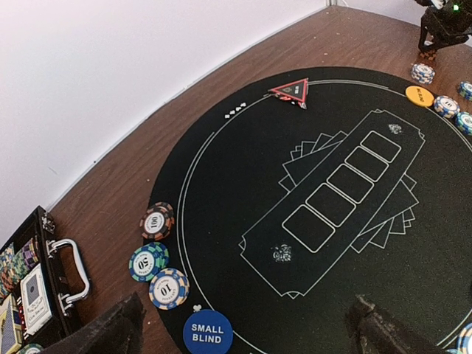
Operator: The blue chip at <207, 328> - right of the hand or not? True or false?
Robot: false
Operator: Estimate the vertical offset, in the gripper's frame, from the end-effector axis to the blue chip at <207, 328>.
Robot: down: 0.116 m
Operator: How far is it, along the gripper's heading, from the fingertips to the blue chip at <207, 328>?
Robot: 0.065 m
